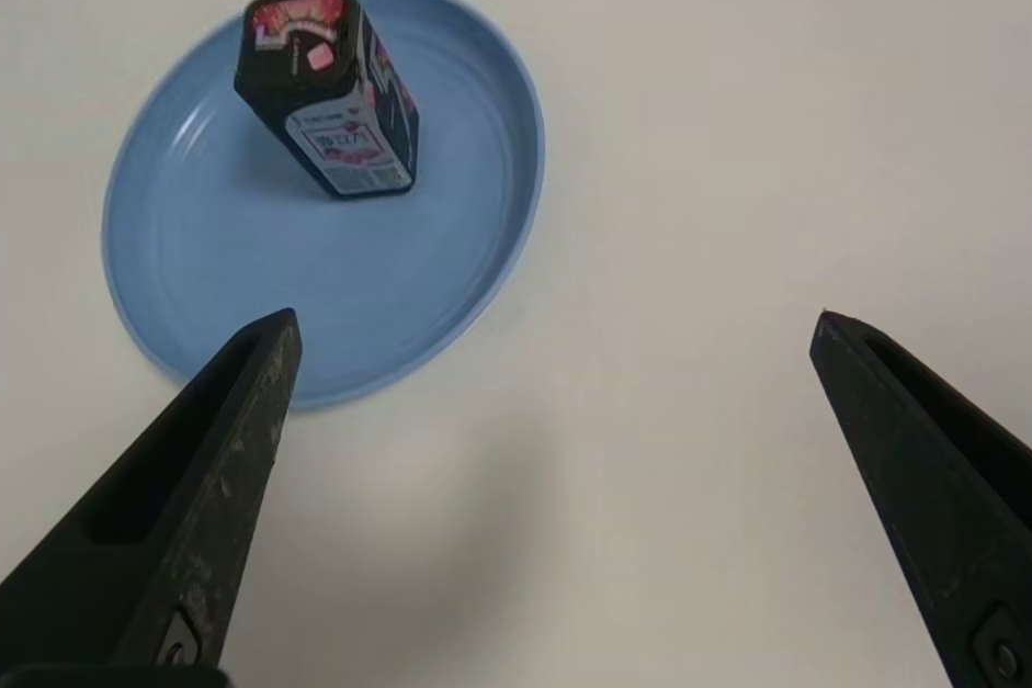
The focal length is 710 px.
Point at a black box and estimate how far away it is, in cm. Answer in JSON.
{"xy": [320, 86], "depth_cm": 23.4}
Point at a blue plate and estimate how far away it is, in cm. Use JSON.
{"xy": [233, 245], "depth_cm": 31.8}
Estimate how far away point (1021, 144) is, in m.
0.259
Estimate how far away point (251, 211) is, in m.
0.321
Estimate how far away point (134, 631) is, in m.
0.066
